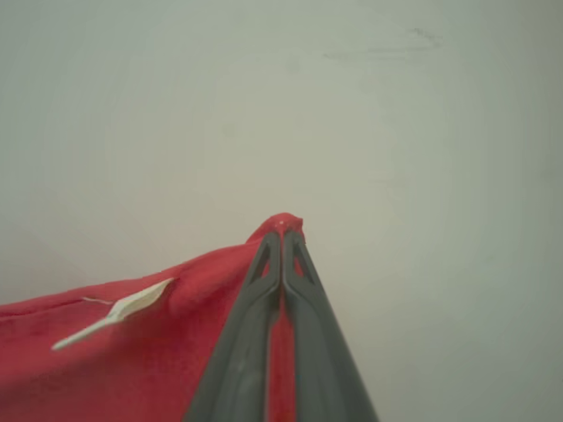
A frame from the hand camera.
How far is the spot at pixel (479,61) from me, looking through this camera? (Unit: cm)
27.3 cm
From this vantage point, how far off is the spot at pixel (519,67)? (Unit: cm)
26.5 cm
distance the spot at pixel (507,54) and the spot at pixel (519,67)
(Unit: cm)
1.7 cm
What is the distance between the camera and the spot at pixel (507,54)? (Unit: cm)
26.6 cm
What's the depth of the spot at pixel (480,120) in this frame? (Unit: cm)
28.1 cm
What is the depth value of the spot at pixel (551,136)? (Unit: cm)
26.3 cm
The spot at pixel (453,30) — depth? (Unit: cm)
27.5 cm
